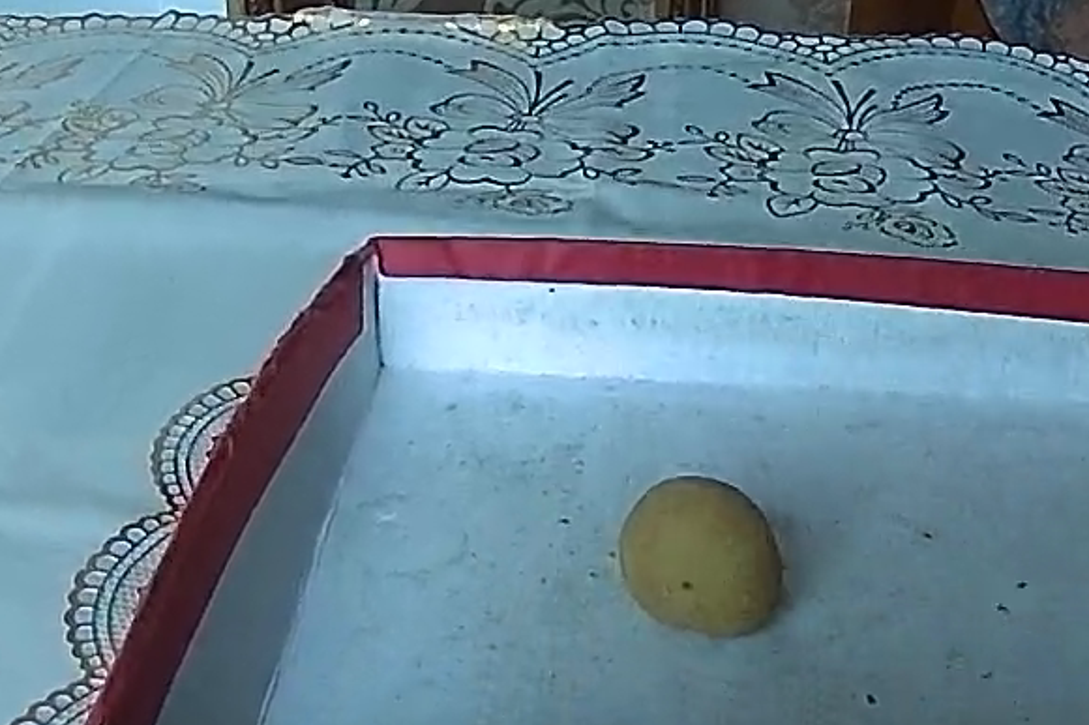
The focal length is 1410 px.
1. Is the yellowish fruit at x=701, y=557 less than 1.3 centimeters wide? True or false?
False.
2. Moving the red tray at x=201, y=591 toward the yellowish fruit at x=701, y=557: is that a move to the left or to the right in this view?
right
